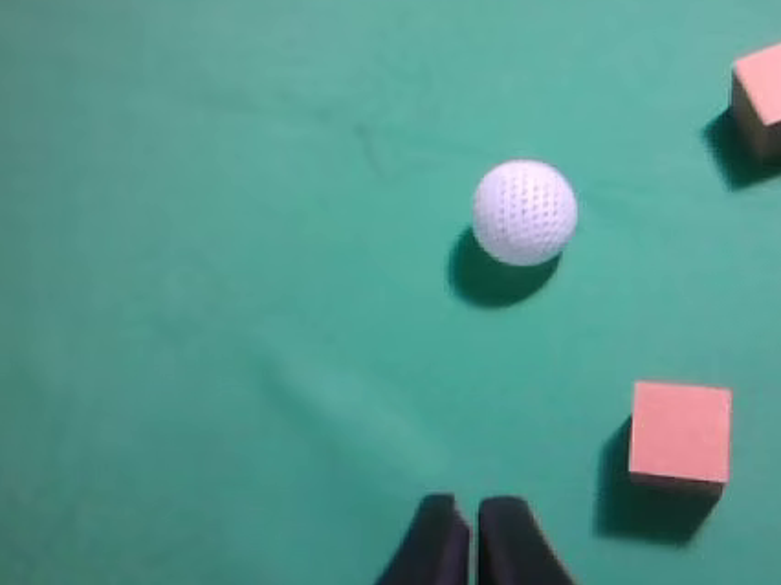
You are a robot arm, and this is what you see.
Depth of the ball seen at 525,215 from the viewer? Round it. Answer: The depth is 33 cm.
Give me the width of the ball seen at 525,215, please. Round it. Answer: 4 cm wide.
